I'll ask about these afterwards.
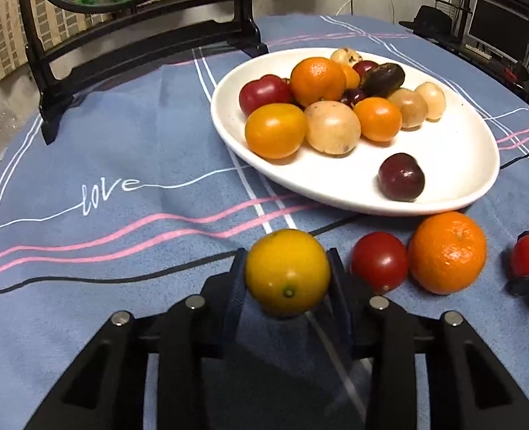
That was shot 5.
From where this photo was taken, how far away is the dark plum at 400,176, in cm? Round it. 13 cm.
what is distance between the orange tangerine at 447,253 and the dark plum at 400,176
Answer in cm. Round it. 5 cm.
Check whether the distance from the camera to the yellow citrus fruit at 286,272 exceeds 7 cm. Yes.
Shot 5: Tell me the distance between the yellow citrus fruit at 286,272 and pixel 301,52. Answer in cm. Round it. 26 cm.
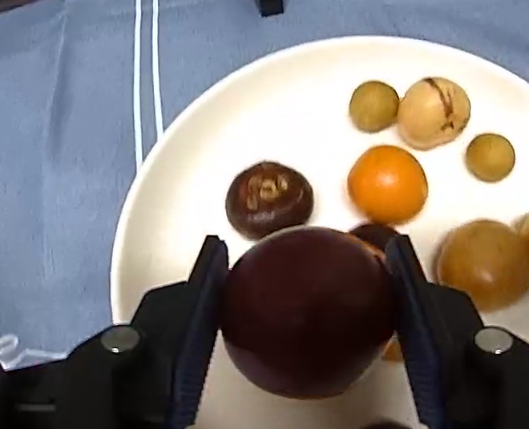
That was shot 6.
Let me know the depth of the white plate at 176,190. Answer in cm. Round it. 24 cm.
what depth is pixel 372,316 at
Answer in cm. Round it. 10 cm.
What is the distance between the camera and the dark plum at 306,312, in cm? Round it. 10 cm.
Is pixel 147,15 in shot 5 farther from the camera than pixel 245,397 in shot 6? Yes.
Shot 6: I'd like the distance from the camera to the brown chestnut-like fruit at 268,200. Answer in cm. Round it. 23 cm.
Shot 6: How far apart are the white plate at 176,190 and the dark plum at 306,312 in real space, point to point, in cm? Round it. 16 cm.
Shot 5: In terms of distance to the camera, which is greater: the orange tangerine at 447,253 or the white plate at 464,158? The white plate.
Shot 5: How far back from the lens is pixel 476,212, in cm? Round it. 14 cm.
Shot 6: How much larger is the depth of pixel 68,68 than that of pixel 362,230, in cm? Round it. 9 cm.
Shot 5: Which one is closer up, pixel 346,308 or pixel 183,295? Pixel 346,308.
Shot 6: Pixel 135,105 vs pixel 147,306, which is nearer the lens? Pixel 147,306.
